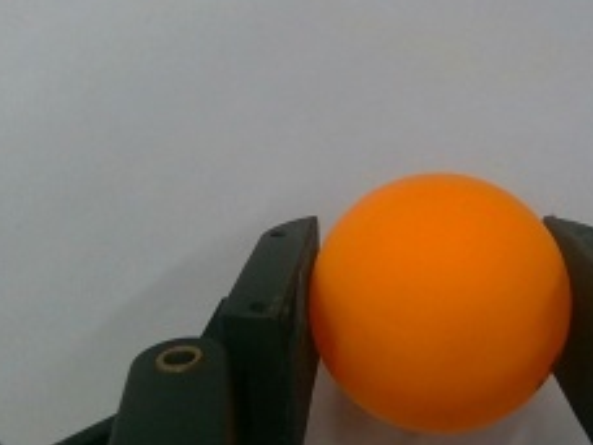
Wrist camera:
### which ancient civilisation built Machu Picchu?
The Inca

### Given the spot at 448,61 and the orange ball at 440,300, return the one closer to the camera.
The orange ball at 440,300

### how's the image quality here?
Soft and a bit grainy, low resolution

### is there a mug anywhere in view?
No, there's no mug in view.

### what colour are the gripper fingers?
They're a dark, nearly black green-grey.

